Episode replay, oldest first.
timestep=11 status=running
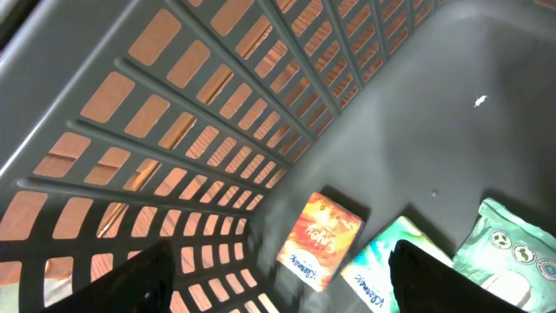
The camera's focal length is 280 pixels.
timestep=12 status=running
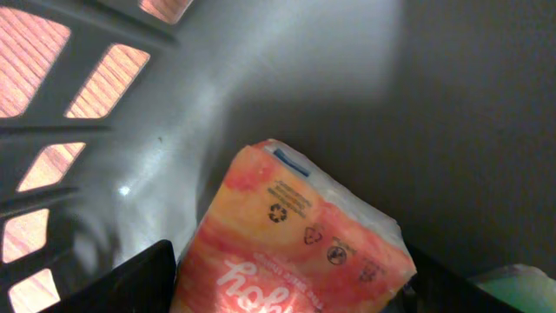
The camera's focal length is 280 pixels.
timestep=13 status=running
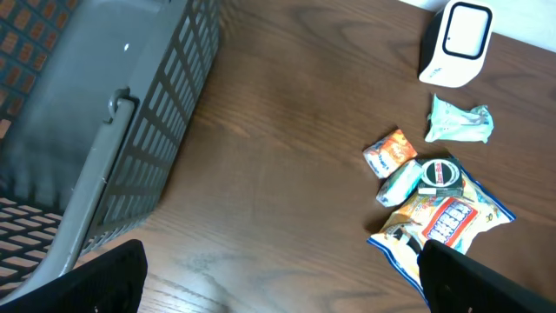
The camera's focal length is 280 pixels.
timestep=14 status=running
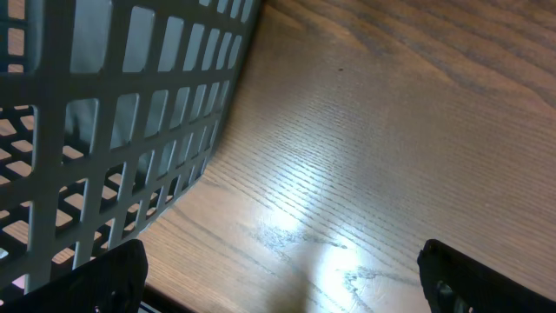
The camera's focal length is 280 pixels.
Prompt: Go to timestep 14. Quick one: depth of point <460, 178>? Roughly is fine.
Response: 247 mm

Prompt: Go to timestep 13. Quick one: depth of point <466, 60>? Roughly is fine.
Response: 464 mm

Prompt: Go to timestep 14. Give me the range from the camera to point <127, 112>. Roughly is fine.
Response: 296 mm

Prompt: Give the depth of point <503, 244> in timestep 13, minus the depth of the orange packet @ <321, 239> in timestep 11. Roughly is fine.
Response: 231 mm

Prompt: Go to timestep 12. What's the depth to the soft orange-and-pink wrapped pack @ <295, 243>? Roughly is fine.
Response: 68 mm

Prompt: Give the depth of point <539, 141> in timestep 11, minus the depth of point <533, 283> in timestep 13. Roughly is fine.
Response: -245 mm

